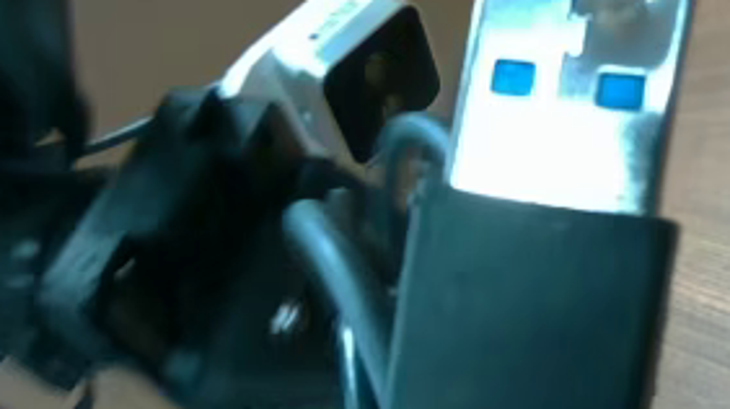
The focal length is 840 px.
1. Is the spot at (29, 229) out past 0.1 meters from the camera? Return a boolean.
True
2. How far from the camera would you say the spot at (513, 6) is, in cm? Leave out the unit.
8.6
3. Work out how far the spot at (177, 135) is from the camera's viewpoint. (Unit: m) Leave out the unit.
0.213
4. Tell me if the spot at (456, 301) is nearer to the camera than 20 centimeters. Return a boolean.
True
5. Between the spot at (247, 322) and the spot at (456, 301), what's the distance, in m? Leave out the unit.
0.123
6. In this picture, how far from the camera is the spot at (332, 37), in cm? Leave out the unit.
25.2
